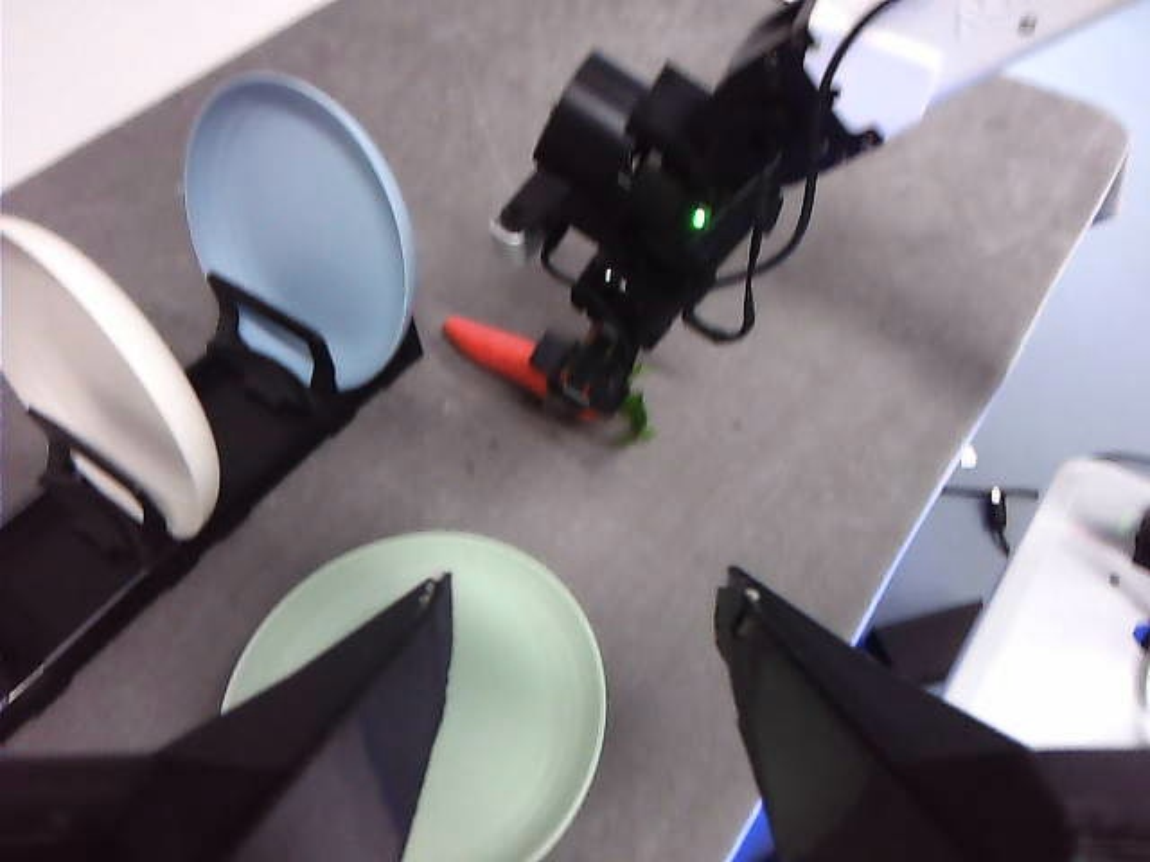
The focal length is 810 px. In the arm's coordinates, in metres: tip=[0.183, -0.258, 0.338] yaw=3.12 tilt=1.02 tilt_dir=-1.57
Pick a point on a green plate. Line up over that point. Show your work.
Green plate: pixel (523, 683)
Spot straight below the gripper: below the image
Gap right in the image: about -0.047 m
Gap up in the image: about 0.108 m
Image right, in the arm's axes = (cos(yaw), sin(yaw)) = (cos(3.12), sin(3.12)) = (-1.000, 0.022)
Image up, in the arm's axes = (-sin(yaw), cos(yaw)) = (-0.022, -1.000)
Move = gap right * image right + gap up * image up = -0.047 * (-1.000, 0.022) + 0.108 * (-0.022, -1.000) = (0.045, -0.109) m
Target = tip + move = (0.183, -0.258) + (0.045, -0.109) = (0.228, -0.367) m
Distance to move = sqrt(0.045^2 + (-0.109)^2) = 0.118 m
Lined up before moving (within 0.02 m)? 0.118 >= 0.02, so no
